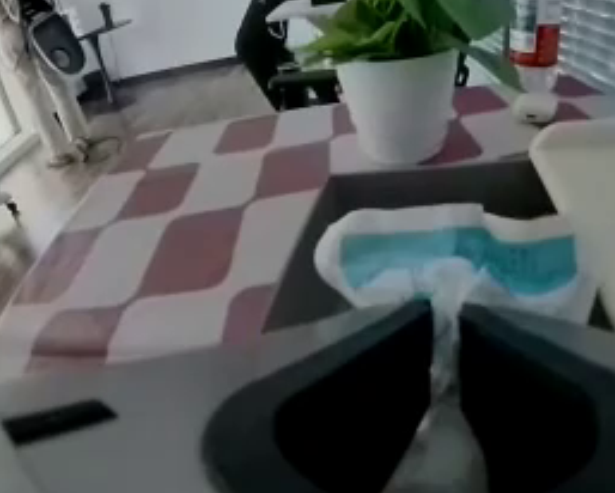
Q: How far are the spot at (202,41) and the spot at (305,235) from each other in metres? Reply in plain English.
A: roughly 4.079 m
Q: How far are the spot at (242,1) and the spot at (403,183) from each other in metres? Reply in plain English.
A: roughly 3.855 m
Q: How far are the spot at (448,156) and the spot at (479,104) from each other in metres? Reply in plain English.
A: roughly 0.131 m
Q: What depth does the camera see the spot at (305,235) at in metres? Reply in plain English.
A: Estimated at 0.178 m.
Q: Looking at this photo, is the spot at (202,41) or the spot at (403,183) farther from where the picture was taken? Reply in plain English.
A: The more distant is the spot at (202,41).
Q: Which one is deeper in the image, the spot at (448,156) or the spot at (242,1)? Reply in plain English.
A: I'd go with the spot at (242,1).
